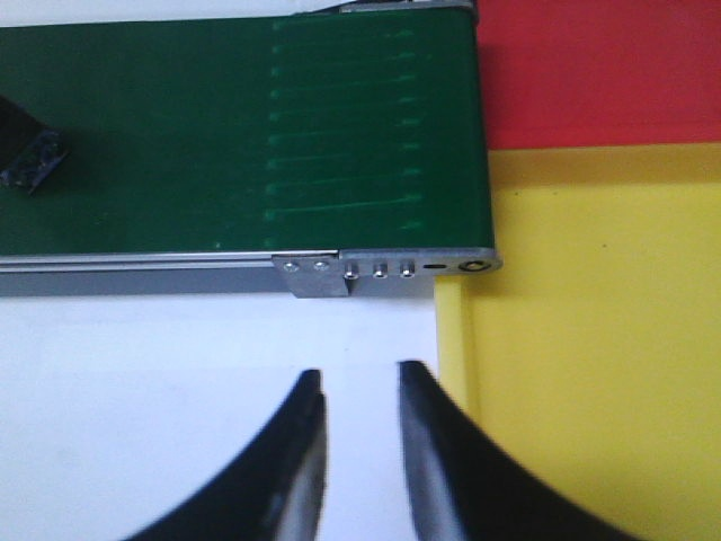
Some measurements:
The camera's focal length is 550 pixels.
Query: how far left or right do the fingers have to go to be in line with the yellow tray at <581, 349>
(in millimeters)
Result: right: 123
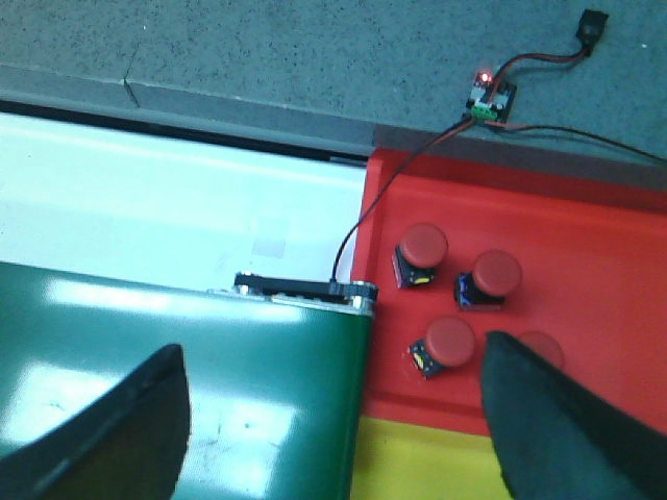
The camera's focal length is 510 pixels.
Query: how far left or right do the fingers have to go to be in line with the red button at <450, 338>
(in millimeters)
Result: right: 84
